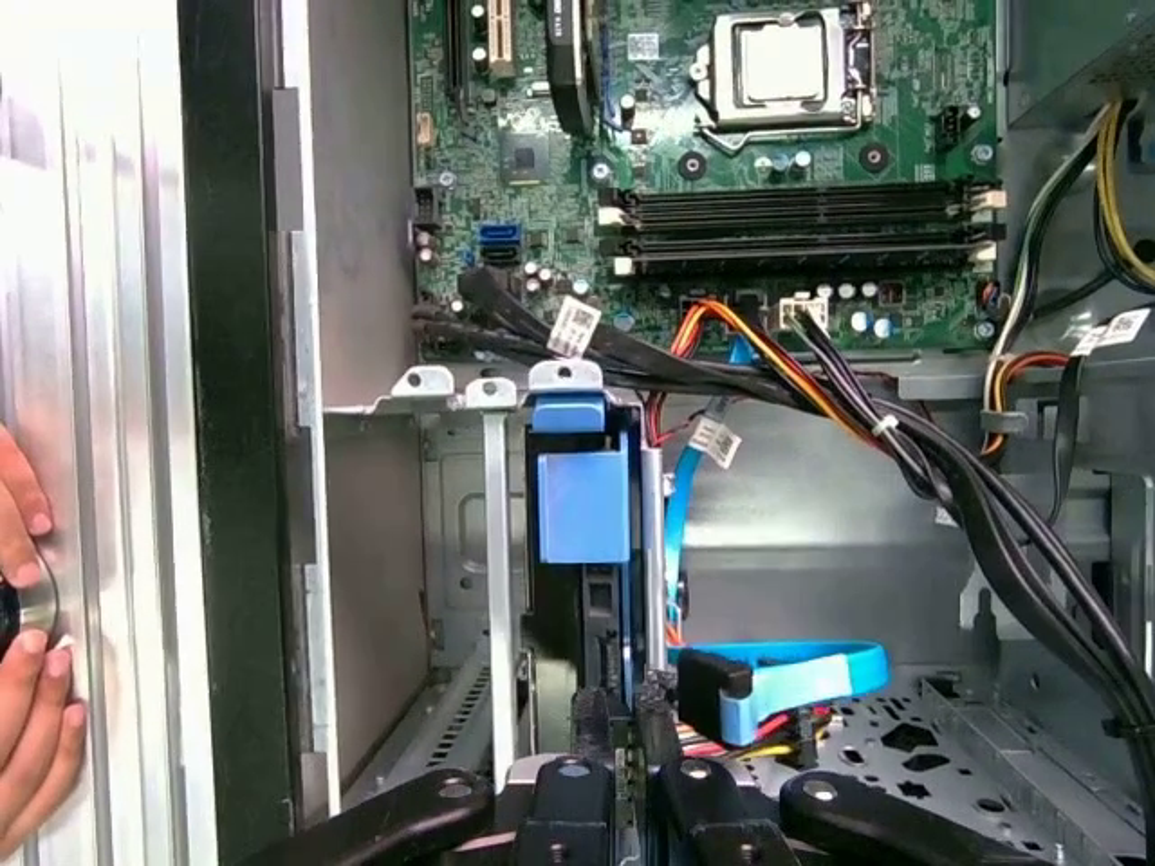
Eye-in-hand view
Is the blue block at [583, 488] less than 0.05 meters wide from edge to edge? yes
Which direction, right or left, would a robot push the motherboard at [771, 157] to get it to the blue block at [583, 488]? left
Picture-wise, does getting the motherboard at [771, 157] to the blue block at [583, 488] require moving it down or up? down
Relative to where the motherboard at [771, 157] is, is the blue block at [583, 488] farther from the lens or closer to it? closer
